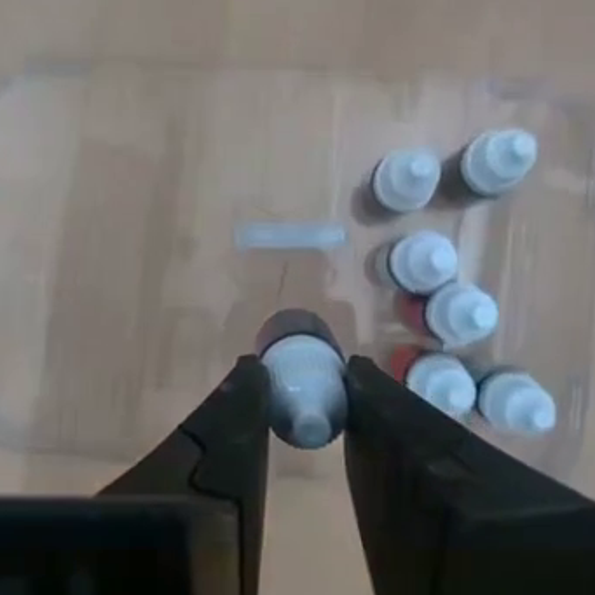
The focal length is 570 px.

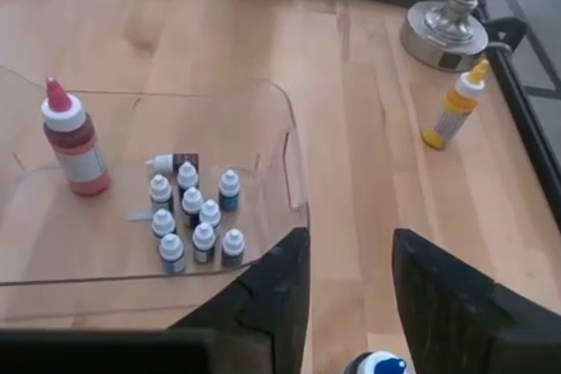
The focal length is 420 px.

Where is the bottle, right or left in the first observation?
right
